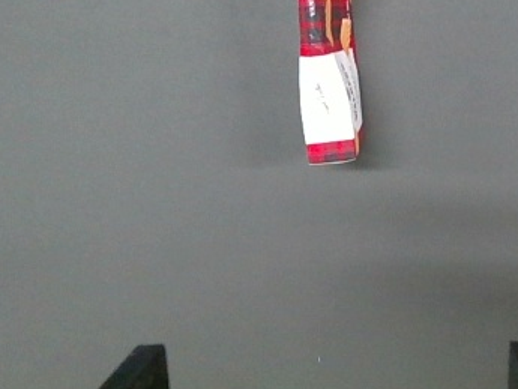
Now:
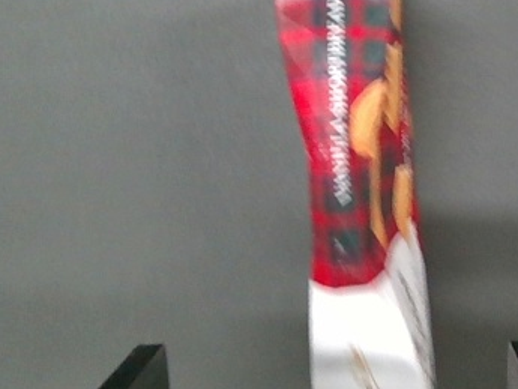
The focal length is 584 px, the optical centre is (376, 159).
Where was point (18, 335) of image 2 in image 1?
[140, 115]
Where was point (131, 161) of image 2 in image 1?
[200, 18]
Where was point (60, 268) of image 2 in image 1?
[162, 77]
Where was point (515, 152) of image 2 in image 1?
[406, 13]
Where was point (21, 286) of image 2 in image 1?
[141, 87]
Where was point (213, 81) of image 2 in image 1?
out of view
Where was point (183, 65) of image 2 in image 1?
out of view
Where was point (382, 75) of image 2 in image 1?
out of view
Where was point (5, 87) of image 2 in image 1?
out of view
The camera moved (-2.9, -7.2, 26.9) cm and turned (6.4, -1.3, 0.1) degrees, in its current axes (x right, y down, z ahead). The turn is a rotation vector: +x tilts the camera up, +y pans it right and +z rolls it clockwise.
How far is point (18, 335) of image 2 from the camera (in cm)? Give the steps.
Match in image 1: (140, 115)
Lens distortion: small
Without the rotation = (140, 115) rotated by (-6.4, 1.3, -0.1) degrees = (156, 181)
Parallax in y = 181 − 335 = -154 px
Pixels from centre = 181 − 159 = 22 px
Depth = (focal length × move down − pixels from centre × move ahead) ÷ parallax = (584 × (-7.2) − 22 × 26.9) ÷ (-154) = (-4204.8 − 591.8) ÷ (-154) = -4796.6 ÷ (-154) = 31.1 cm
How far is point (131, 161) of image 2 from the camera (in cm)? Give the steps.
Match in image 1: (200, 18)
Lens distortion: small
Without the rotation = (200, 18) rotated by (-6.4, 1.3, -0.1) degrees = (218, 86)
Parallax in x = 218 − 131 = 87 px
Pixels from centre = 218 − 376 = -158 px
Depth = (focal length × move right − pixels from centre × move ahead) ÷ parallax = (584 × (-2.9) − (-158) × 26.9) ÷ 87 = (-1693.6 − (-4250.2)) ÷ 87 = 2556.6 ÷ 87 = 29.4 cm
